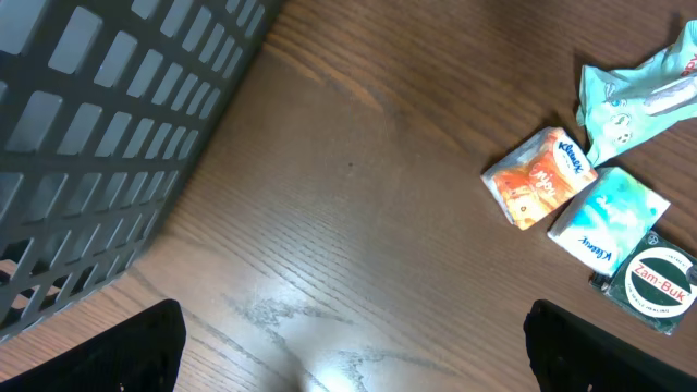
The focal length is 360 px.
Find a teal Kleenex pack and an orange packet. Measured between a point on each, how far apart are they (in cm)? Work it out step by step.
Teal Kleenex pack: at (611, 216), depth ≈ 27.2 cm
Orange packet: at (542, 173), depth ≈ 27.2 cm
Gap across the image ≈ 6.4 cm
Depth gap = 27.2 - 27.2 = 0.0 cm
Straight-line distance = sqrt(gap across the image^2 + depth gap^2) = sqrt(6.4^2 + 0.0^2) = 6.4 cm
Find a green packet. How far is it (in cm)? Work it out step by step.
Position in the image: (651, 289)
Edge pixels: (628, 312), (672, 245)
Size in pixels = sqrt((672 - 628)^2 + (312 - 245)^2) = 80 px
Real size ≈ 6.3 cm
Distance = focal length * real size / size in pixels = 360 * 6.3 / 80 = 28.4 cm
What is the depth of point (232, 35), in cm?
24.6
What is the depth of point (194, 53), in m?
0.21
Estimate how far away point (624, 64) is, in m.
0.30
